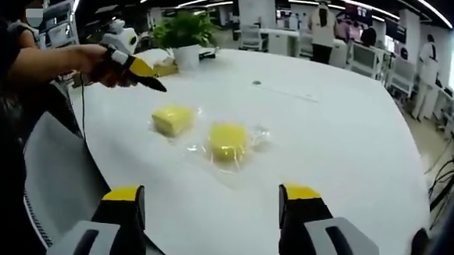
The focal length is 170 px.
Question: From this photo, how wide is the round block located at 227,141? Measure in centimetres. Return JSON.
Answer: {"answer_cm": 7.5}

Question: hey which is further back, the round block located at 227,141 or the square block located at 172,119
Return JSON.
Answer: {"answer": "square block"}

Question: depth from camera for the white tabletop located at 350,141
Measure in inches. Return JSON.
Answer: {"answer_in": 11.8}

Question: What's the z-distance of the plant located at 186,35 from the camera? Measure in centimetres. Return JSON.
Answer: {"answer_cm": 76.5}

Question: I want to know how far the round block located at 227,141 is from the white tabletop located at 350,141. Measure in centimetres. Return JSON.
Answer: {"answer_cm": 31.7}

